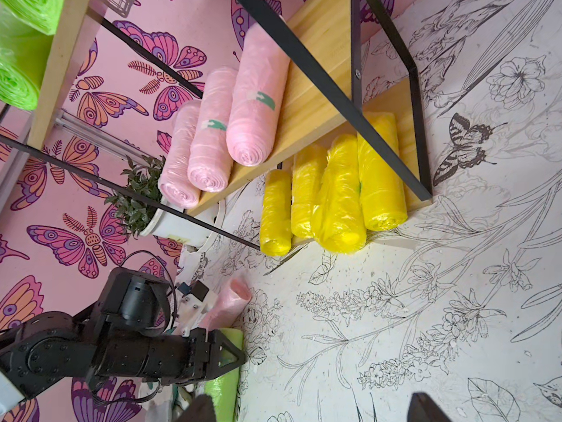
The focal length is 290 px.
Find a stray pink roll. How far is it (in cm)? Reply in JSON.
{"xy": [181, 193], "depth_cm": 37.7}
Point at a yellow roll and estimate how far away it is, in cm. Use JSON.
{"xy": [382, 186], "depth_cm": 34.8}
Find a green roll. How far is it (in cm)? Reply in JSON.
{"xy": [4, 49], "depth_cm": 22.0}
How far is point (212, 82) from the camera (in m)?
0.35
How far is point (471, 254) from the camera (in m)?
0.31
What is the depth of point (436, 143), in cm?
37.5
